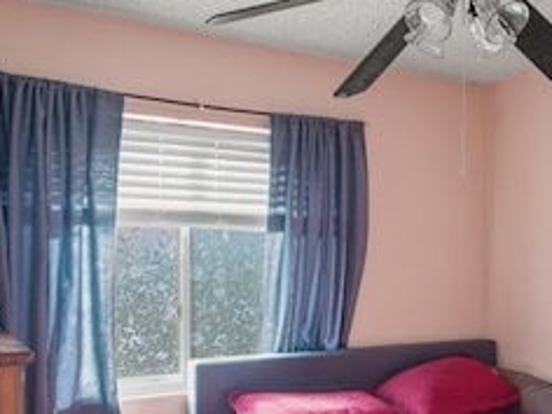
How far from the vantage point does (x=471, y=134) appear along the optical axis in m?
4.03

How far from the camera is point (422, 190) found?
388 cm

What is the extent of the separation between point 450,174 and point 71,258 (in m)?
2.01

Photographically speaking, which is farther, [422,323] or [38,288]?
[422,323]

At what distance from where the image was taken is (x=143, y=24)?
342 centimetres

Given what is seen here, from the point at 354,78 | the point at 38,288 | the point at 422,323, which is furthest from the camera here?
the point at 422,323

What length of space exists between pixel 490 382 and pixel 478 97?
1.71 metres

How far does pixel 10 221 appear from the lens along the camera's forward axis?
3.10 m

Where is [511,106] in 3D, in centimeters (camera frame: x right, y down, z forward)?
(135, -59, 389)

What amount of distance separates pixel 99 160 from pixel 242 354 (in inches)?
42.9

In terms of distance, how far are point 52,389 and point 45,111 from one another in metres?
1.12

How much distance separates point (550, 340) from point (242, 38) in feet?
7.09

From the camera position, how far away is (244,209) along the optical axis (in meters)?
3.55

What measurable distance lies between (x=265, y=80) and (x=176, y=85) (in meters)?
0.42

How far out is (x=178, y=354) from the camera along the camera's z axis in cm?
343

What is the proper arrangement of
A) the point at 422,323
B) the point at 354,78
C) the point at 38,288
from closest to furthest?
the point at 354,78
the point at 38,288
the point at 422,323

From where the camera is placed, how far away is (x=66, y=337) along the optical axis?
3139 mm

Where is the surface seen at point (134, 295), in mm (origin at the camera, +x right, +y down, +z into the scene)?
(-599, 413, 3393)

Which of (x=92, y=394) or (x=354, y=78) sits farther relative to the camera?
(x=92, y=394)

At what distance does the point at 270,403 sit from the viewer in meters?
3.00

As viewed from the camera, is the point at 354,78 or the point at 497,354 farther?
the point at 497,354

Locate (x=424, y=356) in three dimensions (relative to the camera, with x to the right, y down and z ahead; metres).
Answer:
(0.80, 0.80, 3.64)

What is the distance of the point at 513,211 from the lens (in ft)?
12.5
